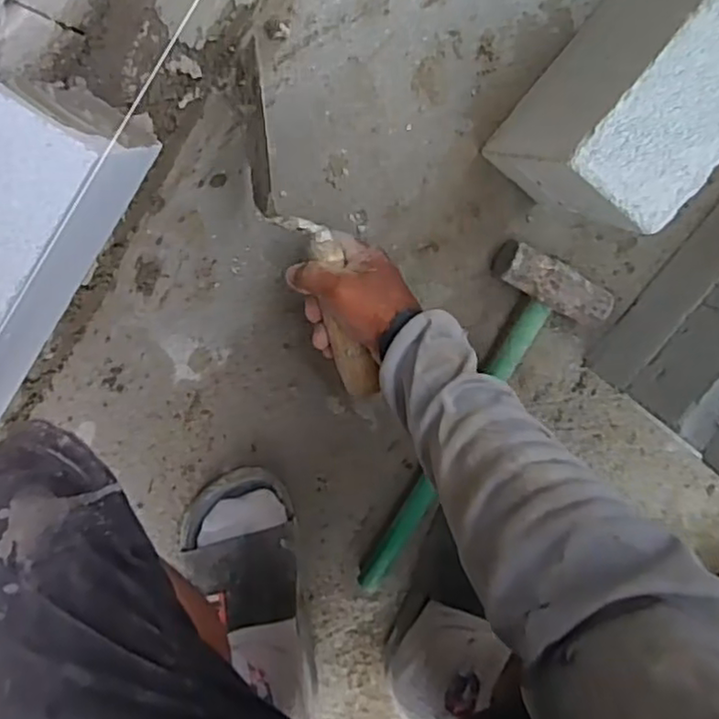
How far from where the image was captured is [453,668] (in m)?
0.613

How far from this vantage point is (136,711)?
36.8cm

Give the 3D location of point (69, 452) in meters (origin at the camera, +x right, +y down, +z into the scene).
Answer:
(-0.170, 0.050, 0.393)

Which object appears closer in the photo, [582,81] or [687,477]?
[582,81]

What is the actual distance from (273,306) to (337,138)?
0.163m

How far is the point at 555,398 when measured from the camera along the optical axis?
2.193ft

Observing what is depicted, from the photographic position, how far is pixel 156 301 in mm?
593

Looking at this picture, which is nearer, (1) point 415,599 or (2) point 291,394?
(2) point 291,394

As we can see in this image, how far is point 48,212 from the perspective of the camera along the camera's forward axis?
344 mm

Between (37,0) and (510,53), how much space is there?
0.384m

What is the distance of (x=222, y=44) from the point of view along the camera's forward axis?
0.502 meters

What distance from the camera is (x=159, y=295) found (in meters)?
0.590

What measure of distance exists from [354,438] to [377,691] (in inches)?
10.81

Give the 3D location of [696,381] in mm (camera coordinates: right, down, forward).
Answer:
(250, 10, 526)

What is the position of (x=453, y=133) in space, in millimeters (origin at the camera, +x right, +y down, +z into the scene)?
(83, -204, 568)

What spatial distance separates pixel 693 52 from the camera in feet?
1.233

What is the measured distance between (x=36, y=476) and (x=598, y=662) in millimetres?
285

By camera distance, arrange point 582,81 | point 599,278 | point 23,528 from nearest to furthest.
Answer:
point 23,528 < point 582,81 < point 599,278

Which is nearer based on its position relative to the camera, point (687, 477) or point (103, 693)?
point (103, 693)

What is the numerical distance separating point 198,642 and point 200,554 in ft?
0.765

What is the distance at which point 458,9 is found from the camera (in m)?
0.536

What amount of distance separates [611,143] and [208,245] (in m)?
0.346

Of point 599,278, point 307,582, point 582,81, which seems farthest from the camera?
point 307,582
